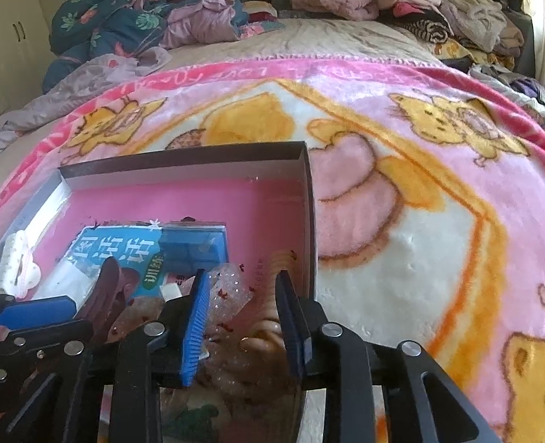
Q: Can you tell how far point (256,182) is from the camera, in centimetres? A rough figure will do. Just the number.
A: 24
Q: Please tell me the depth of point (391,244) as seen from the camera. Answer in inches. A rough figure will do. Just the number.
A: 7
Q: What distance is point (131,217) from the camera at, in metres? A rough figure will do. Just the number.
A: 0.23
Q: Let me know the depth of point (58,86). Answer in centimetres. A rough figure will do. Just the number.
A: 69
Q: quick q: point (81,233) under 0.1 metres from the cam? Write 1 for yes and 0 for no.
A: 0
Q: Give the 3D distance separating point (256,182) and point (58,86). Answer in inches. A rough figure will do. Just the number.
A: 41
